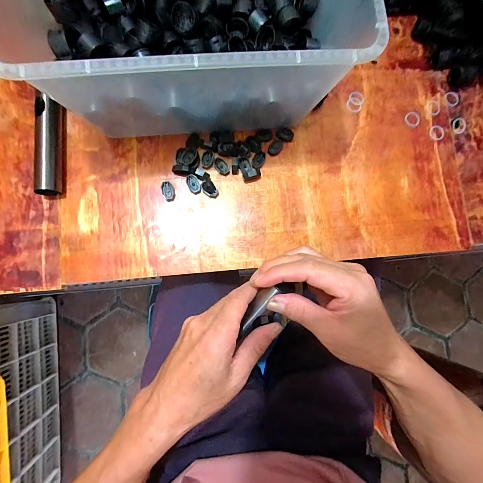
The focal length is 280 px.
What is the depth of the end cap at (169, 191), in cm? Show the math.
Endpoints: (165, 180), (170, 201)
Physical size ≈ 2.5 cm
Apparent size = √((170 - 165)² + (201 - 180)²) = 22 px
Depth = focal length · physical size / apparent size = 280 · 2.5 / 22 = 31.8 cm
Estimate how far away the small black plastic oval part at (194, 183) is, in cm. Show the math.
Endpoints: (189, 174), (198, 193)
Physical size ≈ 2.6 cm
Apparent size = √((198 - 189)² + (193 - 174)²) = 21 px
Depth = focal length · physical size / apparent size = 280 · 2.6 / 21 = 34.7 cm
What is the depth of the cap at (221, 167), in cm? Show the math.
Endpoints: (215, 158), (229, 174)
Physical size ≈ 2.6 cm
Apparent size = √((229 - 215)² + (174 - 158)²) = 21 px
Depth = focal length · physical size / apparent size = 280 · 2.6 / 21 = 34.7 cm
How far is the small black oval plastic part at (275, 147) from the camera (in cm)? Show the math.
Endpoints: (280, 139), (270, 156)
Physical size ≈ 2.4 cm
Apparent size = √((280 - 270)² + (156 - 139)²) = 20 px
Depth = focal length · physical size / apparent size = 280 · 2.4 / 20 = 33.6 cm
